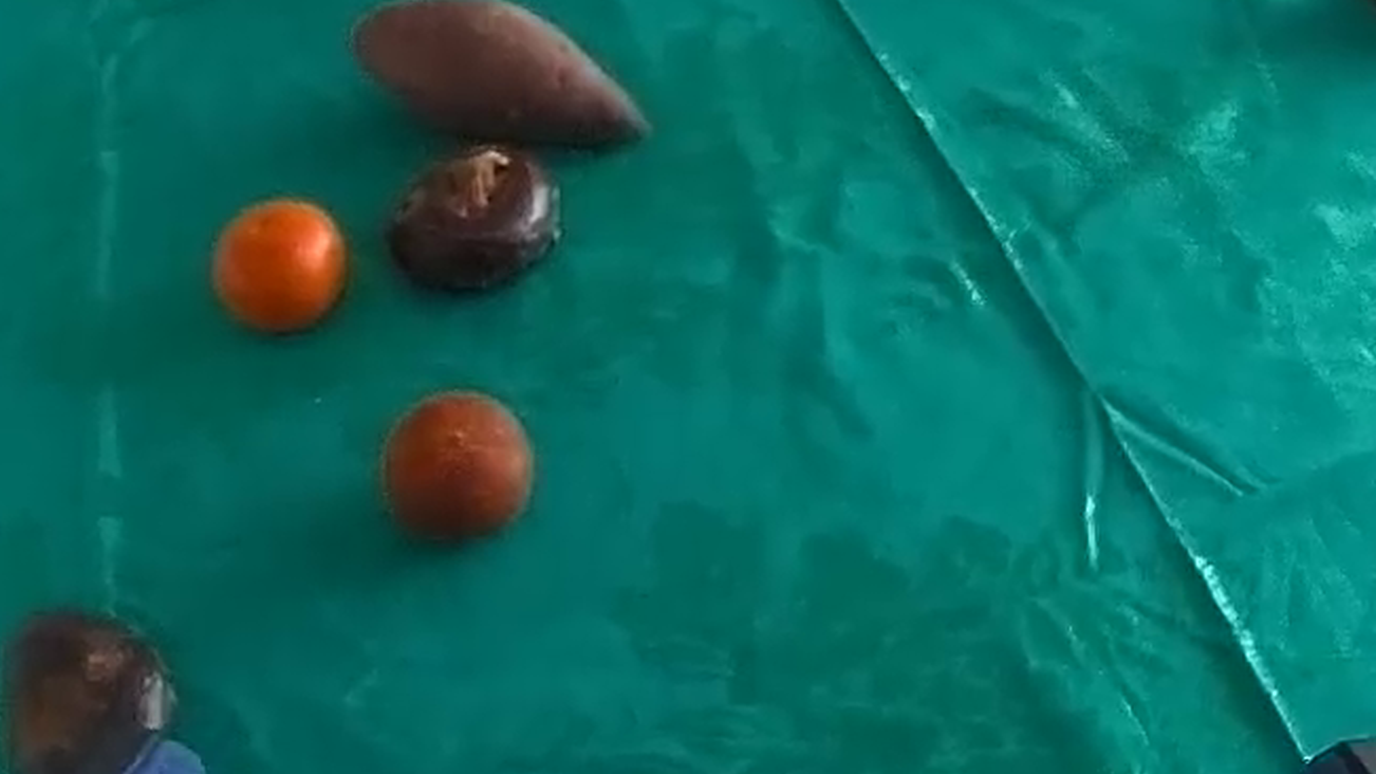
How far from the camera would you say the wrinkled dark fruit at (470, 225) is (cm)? 32.1 cm.
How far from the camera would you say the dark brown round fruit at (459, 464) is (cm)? 26.9 cm.
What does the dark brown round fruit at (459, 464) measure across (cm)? 3.3 cm.
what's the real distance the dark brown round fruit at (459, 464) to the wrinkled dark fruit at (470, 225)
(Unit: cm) 7.7 cm.
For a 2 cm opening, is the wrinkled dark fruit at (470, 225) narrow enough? Nope.
